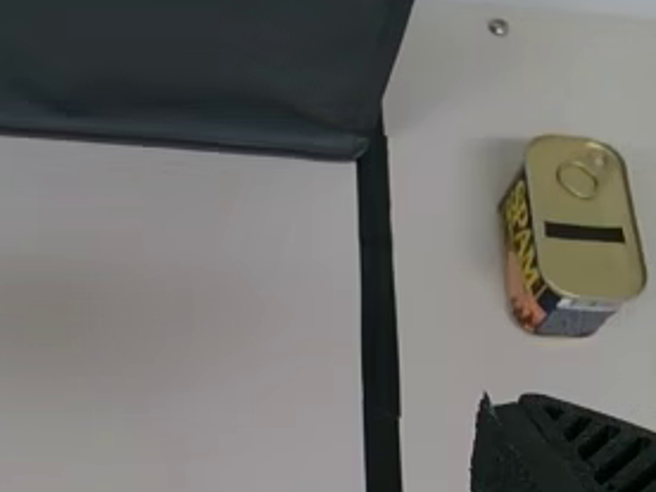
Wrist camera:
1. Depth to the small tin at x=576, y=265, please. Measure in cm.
46.3
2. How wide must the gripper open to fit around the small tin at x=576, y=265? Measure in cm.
6.4
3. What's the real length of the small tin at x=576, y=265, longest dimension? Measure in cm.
10.7
